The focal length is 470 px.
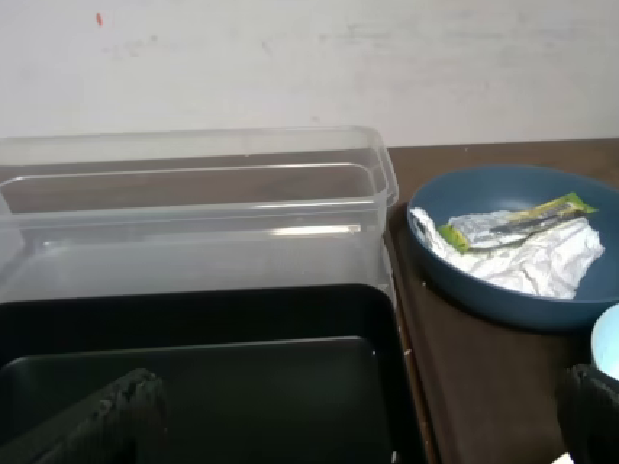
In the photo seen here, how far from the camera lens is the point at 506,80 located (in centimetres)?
57.4

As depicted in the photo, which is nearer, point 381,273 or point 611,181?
point 381,273

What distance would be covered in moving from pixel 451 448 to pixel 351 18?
462 millimetres

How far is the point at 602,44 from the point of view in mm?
551

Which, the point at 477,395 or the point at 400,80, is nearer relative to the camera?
the point at 477,395

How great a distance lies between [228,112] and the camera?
1.934ft

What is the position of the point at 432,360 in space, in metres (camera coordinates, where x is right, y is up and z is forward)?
(0.083, -0.086, 0.309)

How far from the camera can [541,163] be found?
560 mm

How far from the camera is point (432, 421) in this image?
10.60 inches

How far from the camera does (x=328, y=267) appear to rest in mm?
322

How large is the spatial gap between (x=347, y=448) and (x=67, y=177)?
1.071 ft

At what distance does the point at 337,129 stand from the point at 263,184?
0.267 feet

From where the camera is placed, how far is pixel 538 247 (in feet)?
1.18

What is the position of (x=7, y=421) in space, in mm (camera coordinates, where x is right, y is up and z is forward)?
(-177, -112, 298)

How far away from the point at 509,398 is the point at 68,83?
563 mm

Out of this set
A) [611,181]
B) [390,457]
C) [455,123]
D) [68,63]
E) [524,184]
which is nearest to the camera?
[390,457]

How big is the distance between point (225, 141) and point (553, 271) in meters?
0.28

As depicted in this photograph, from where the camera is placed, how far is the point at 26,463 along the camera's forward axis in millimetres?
66

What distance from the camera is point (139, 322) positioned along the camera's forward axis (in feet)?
1.08

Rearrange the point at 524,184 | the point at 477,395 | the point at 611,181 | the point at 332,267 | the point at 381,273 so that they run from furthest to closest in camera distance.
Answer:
1. the point at 611,181
2. the point at 524,184
3. the point at 381,273
4. the point at 332,267
5. the point at 477,395

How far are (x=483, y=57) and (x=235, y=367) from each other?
0.47m

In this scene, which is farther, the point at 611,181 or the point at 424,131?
the point at 424,131

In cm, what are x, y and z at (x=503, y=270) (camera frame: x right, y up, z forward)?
(14.9, -2.9, 34.7)
